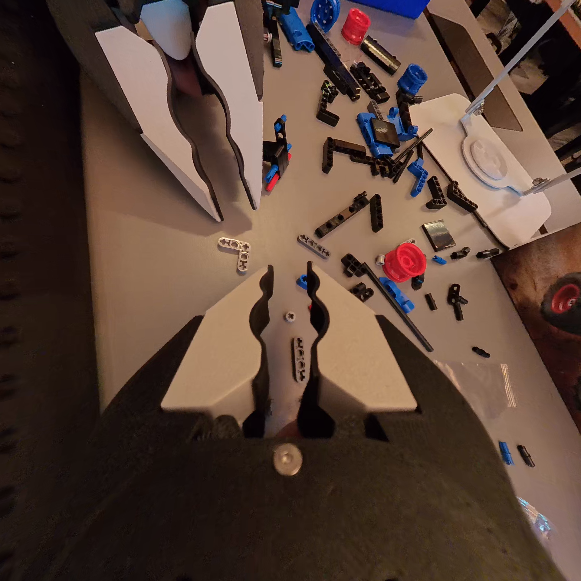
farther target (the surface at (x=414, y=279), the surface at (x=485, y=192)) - The surface at (x=485, y=192).
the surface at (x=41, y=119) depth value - 14.6 cm.
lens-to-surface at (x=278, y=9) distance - 23.9 cm.
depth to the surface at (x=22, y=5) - 16.2 cm.
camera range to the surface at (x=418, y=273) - 20.7 cm.
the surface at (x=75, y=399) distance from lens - 11.6 cm.
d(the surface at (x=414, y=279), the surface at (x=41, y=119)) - 29.1 cm.
